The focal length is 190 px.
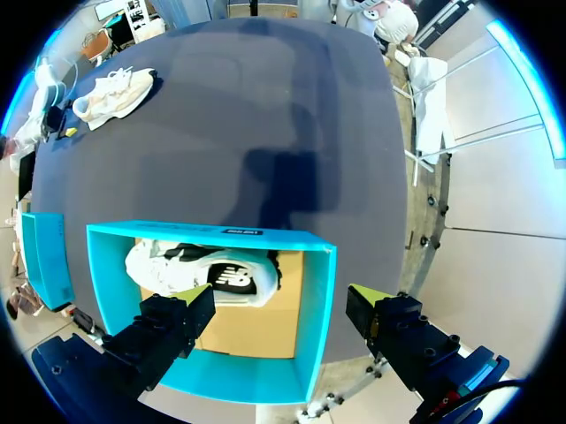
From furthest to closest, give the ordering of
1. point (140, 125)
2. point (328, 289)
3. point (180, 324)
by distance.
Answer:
point (140, 125) → point (328, 289) → point (180, 324)

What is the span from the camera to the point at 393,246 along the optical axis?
1.161 feet

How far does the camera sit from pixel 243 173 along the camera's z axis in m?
0.328

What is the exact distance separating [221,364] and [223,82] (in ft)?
2.001

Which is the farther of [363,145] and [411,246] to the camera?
[411,246]

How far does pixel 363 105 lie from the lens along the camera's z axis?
0.344m

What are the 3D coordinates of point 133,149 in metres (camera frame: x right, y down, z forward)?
(-0.337, -0.152, 0.308)

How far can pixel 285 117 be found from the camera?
33.2cm

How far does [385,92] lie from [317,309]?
0.512m

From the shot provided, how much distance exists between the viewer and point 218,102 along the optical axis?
321mm

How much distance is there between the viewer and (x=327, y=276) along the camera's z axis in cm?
20.0

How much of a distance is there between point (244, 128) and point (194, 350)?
19.45 inches

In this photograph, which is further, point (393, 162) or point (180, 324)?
point (393, 162)

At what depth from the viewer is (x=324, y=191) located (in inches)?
13.38

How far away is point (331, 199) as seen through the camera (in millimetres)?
341

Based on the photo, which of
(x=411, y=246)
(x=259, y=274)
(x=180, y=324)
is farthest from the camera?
(x=411, y=246)

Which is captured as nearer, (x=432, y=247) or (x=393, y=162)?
(x=393, y=162)

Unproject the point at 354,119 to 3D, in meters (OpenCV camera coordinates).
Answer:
(0.156, -0.208, 0.343)

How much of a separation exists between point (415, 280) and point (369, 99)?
4.807 feet

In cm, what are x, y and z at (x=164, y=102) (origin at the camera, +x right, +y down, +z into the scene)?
(-27.0, -26.2, 31.0)

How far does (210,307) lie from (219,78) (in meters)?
0.439

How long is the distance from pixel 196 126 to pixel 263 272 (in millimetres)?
306

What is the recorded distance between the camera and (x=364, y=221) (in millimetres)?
347
